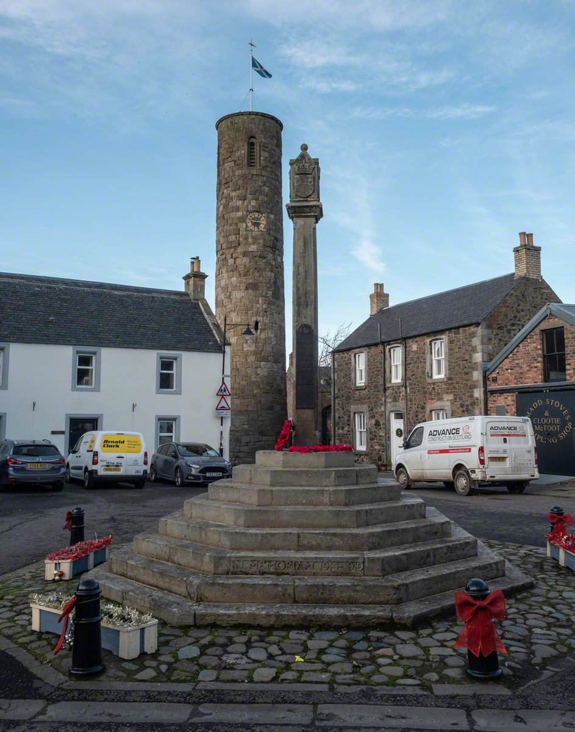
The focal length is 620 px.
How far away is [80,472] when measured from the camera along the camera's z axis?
63.4 ft

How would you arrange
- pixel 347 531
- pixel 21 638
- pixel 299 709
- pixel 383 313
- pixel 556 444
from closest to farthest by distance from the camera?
pixel 299 709
pixel 21 638
pixel 347 531
pixel 556 444
pixel 383 313

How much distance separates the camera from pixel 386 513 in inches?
284

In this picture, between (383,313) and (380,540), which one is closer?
(380,540)

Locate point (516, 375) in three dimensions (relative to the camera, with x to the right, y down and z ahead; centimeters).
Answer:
(843, 35, 2284)

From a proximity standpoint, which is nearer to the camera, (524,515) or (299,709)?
(299,709)

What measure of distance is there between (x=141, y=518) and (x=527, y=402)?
15.3 metres

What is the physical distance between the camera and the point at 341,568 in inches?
245

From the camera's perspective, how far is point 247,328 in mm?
25984

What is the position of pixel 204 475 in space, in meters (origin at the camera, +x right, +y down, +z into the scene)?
(-2.60, 3.43, 19.42)

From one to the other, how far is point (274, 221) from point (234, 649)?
25.0 meters

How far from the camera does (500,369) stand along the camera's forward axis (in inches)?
923

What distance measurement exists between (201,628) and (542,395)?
18.8 meters

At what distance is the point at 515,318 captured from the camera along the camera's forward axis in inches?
980

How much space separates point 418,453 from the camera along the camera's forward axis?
18.7m

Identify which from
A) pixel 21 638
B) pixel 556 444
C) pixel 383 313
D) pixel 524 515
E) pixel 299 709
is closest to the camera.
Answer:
pixel 299 709

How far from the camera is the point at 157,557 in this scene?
7.12 m

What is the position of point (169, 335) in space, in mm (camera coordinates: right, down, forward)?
(-5115, -1312, 26922)

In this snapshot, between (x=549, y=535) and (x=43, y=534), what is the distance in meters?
8.11

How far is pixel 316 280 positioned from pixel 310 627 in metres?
5.54

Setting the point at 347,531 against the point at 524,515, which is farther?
the point at 524,515

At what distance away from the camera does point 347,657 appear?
4.92m

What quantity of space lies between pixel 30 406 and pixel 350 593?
67.2 feet
